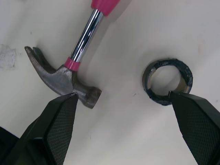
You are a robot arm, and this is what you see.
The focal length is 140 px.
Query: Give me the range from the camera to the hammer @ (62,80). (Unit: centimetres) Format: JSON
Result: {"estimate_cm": 11.5}
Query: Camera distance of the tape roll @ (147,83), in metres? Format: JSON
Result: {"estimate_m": 0.115}
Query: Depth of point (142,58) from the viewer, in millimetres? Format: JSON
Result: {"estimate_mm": 119}
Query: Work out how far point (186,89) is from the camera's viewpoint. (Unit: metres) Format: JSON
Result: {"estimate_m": 0.114}
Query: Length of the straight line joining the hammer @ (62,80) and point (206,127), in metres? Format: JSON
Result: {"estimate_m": 0.104}
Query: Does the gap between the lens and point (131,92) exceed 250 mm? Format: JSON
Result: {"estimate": false}
